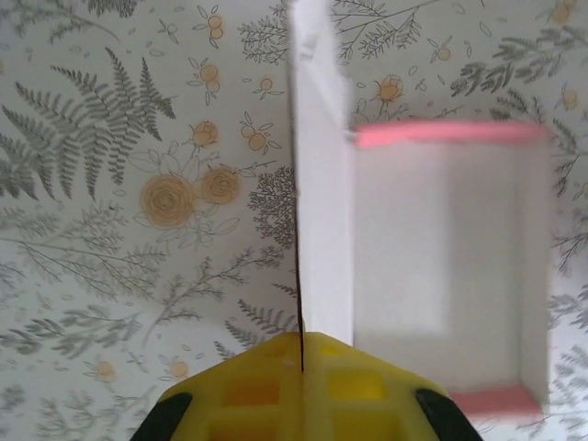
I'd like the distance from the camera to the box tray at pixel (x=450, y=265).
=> Roughly 0.270 m.
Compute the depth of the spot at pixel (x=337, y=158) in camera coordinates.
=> 0.262 m, roughly.
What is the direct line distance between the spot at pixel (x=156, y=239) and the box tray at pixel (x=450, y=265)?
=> About 0.223 m apart.
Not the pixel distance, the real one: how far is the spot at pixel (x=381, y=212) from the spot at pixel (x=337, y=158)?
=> Straight line: 0.052 m.
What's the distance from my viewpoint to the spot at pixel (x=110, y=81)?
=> The camera is 0.262 m from the spot at pixel (x=110, y=81).
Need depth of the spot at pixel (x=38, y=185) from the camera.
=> Depth: 0.267 m.
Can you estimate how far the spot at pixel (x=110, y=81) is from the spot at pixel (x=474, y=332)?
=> Somewhere around 0.333 m.
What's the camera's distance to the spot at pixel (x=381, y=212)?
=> The camera is 0.268 m from the spot at pixel (x=381, y=212).
